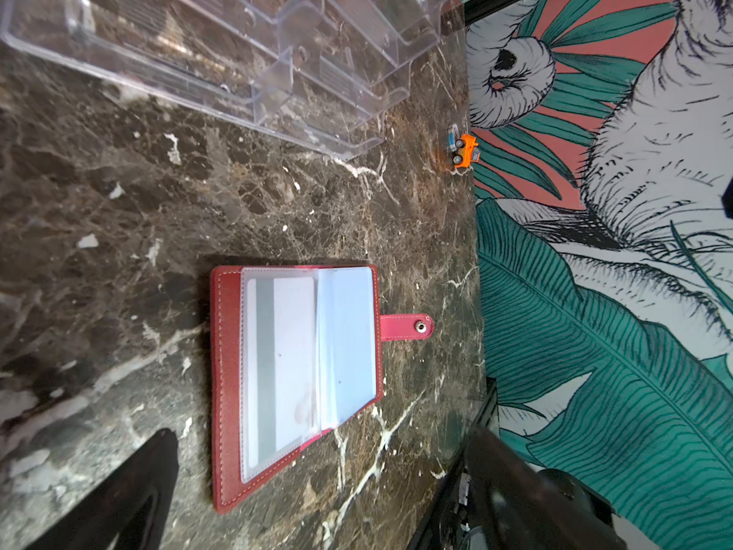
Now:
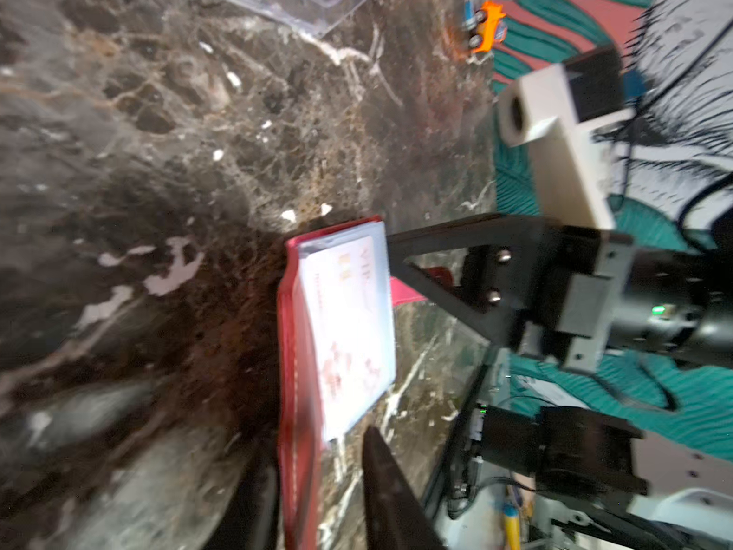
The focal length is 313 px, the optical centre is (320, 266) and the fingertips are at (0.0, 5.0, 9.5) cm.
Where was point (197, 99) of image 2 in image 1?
[278, 196]
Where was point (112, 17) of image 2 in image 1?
[247, 156]
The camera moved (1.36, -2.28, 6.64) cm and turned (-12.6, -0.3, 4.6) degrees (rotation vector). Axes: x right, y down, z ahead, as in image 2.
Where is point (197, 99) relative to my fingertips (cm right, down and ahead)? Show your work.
Match in image 1: (278, 196)
Lens distortion: small
With the camera's turn undone = (278, 196) rotated by (12.6, 0.3, -4.6) degrees = (268, 123)
Shift in x = 268 - 197 = 71 px
Pixels from centre = 268 - 320 = -52 px
Depth = (focal length * move right - pixels from centre * move ahead) / shift = (313 * 1.36 - (-52) * 6.64) / 71 = (425.68 - (-345.28)) / 71 = 770.96 / 71 = 10.9 cm
Right of the camera ~ -4.3 cm
Down from the camera ~ -5.4 cm
Offset = (right, down, depth) - fingertips = (-4.3, -5.4, 10.9) - (0.0, 5.0, 9.5) = (-4.3, -10.4, 1.4) cm
If I closed now, would that point be between the fingertips? no
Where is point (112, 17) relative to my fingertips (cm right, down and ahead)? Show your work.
Match in image 1: (247, 156)
Lens distortion: small
With the camera's turn undone = (247, 156) rotated by (12.6, 0.3, -4.6) degrees = (228, 78)
Shift in x = 228 - 112 = 116 px
Pixels from centre = 228 - 320 = -92 px
Depth = (focal length * move right - pixels from centre * move ahead) / shift = (313 * 1.36 - (-92) * 6.64) / 116 = (425.68 - (-610.88)) / 116 = 1036.56 / 116 = 8.9 cm
Right of the camera ~ -6.0 cm
Down from the camera ~ -6.6 cm
Offset = (right, down, depth) - fingertips = (-6.0, -6.6, 8.9) - (0.0, 5.0, 9.5) = (-6.0, -11.6, -0.6) cm
If I closed now, would that point be between the fingertips? no
